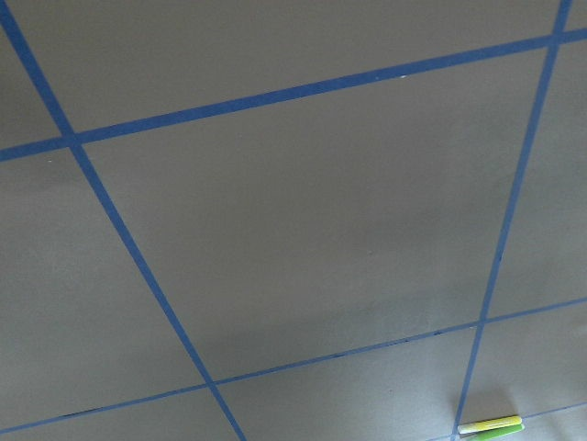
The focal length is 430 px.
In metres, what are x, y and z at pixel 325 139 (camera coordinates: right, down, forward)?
(0.028, -0.073, 0.375)

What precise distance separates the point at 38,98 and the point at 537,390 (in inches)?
35.17

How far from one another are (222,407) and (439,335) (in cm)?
34.3

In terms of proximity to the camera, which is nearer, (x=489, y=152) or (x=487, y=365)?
(x=489, y=152)

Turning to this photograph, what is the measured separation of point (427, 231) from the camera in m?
0.470

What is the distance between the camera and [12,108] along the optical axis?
318mm

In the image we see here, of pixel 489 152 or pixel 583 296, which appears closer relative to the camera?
pixel 489 152

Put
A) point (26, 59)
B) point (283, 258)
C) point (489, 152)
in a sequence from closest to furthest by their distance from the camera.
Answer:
point (26, 59) < point (489, 152) < point (283, 258)

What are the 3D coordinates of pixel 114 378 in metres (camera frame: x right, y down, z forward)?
(-0.236, 0.204, 0.559)

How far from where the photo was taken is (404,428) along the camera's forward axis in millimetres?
807

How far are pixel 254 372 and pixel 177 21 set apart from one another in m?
0.466

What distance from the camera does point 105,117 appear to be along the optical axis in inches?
13.11

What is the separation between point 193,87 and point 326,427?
0.645 meters

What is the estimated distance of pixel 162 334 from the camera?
51.6 cm

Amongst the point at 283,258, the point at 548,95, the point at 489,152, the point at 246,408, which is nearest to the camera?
the point at 548,95

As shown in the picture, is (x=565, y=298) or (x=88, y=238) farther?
(x=565, y=298)

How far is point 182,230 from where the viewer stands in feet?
1.368

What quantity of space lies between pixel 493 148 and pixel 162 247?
0.338m

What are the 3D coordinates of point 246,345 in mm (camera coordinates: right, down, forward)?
(-62, 162, 557)

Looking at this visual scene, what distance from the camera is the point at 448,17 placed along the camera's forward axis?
1.059 feet

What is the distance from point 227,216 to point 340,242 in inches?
5.01

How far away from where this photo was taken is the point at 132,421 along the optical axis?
63.6 centimetres

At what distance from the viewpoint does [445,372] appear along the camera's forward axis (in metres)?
0.685
